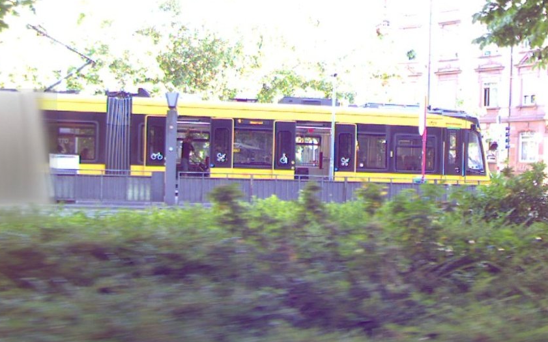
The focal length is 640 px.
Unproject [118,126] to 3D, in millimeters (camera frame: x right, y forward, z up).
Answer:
(-4943, 20862, 1394)

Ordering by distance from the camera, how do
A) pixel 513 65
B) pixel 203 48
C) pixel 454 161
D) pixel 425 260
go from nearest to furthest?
pixel 425 260, pixel 454 161, pixel 203 48, pixel 513 65

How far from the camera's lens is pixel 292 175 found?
23818 millimetres

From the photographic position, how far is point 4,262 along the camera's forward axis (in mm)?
4269

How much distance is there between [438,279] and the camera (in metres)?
5.38

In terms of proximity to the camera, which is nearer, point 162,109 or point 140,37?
point 162,109

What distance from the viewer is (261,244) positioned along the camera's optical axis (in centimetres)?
465

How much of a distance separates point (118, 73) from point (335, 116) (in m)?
18.4

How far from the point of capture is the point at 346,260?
408 centimetres

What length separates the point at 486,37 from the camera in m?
10.7

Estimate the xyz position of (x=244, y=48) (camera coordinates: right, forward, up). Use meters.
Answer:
(-1.53, 33.19, 6.08)

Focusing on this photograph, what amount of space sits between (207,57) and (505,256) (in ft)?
110

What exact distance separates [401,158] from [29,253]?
1921 cm

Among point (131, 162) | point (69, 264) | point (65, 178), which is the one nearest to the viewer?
point (69, 264)

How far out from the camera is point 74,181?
18517 mm

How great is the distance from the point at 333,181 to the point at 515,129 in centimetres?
2875

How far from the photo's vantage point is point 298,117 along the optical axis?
70.5 feet

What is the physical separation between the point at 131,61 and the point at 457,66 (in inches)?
967

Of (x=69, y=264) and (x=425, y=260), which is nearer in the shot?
(x=69, y=264)

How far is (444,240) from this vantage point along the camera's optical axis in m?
6.13

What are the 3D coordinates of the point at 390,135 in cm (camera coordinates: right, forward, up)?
(397, 2167, 118)

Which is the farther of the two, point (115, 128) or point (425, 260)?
point (115, 128)

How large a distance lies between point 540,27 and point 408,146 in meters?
17.1
